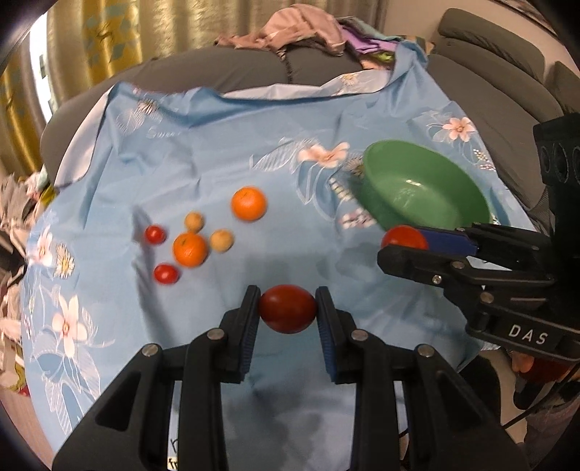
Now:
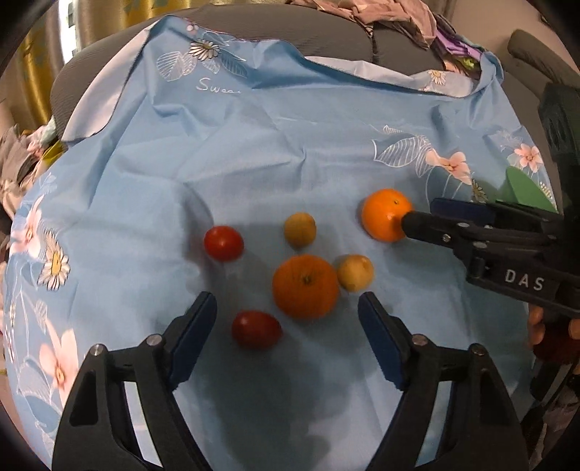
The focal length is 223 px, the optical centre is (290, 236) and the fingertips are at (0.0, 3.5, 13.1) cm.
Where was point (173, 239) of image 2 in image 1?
[129, 234]
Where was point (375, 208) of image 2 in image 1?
[233, 201]
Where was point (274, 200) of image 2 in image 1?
[184, 207]
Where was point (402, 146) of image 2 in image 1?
[277, 153]
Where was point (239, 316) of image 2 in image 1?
[156, 267]
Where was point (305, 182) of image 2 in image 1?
[203, 193]
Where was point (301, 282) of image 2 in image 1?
[180, 244]
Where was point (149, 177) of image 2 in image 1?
[117, 204]
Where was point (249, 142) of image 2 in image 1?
[171, 175]
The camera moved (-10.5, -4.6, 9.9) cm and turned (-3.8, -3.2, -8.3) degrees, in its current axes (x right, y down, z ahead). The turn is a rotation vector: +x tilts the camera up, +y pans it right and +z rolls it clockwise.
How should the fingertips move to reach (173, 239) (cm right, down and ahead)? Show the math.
In image 1: (129, 234)
Lens distortion: too large to triangulate
Depth ≈ 12.0 cm
Right of the camera ≈ -7.0 cm
Down from the camera ≈ 0.1 cm
From the fingertips = (right, down, depth) - fingertips = (-7.0, 0.1, 12.0) - (0.0, 3.5, 13.1) = (-7.0, -3.4, -1.1) cm
Is that point where the fingertips would close? no
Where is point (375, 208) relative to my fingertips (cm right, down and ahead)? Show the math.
In image 1: (233, 201)
Lens distortion: small
Corrected for the turn = (233, 201) rotated by (3.8, 3.2, 8.3) degrees = (252, 179)
Parallax in x = 252 - 375 = -123 px
Pixels from centre = 252 - 290 = -38 px
Depth = (focal length · move right - pixels from centre · move ahead) / parallax = (223 · (-10.5) - (-38) · 9.9) / (-123) = (-2341.5 - (-376.2)) / (-123) = -1965.3 / (-123) = 16.0 cm
Right of the camera ≈ 6.4 cm
Down from the camera ≈ -2.2 cm
From the fingertips = (right, down, depth) - fingertips = (6.4, -2.2, 16.0) - (0.0, 3.5, 13.1) = (6.4, -5.7, 2.9) cm
Is that point where the fingertips would close? no
